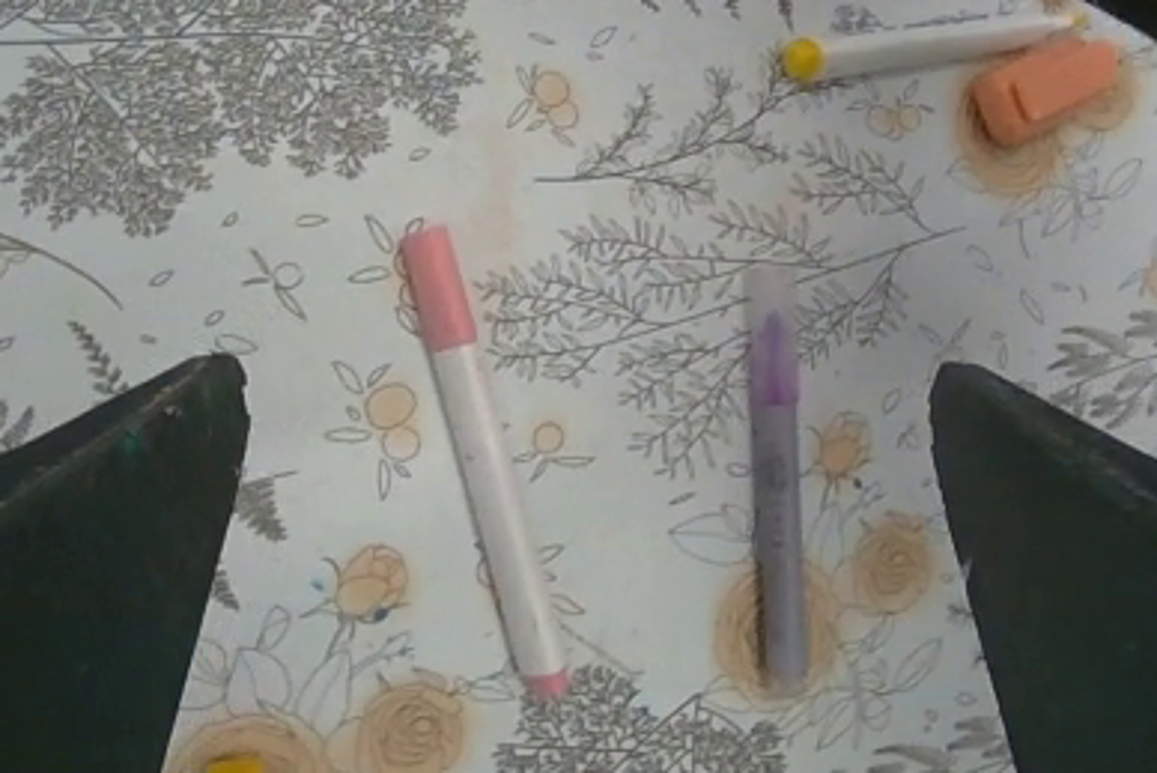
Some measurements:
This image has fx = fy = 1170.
A vertical line sweeps across the photo from left to right. Which does it reach last, the purple pen @ (x=770, y=285) or the white-pink pen @ (x=445, y=311)?
A) the purple pen
B) the white-pink pen
-> A) the purple pen
Zoomed in at the bottom of this image and scrolling up, which of the orange cap @ (x=1027, y=96) or the white-pink pen @ (x=445, y=311) comes into view first?
A) the orange cap
B) the white-pink pen
-> B) the white-pink pen
If a box is put right beside the white-pink pen @ (x=445, y=311) on its left-hand side in the picture, is it horizontally closer to the orange cap @ (x=1027, y=96) than the white-pink pen @ (x=445, y=311) is?
A) yes
B) no
-> B) no
Suppose the picture is drawn on a screen starting at its bottom row. Which shows up first, the purple pen @ (x=770, y=285) or the orange cap @ (x=1027, y=96)?
A) the purple pen
B) the orange cap
-> A) the purple pen
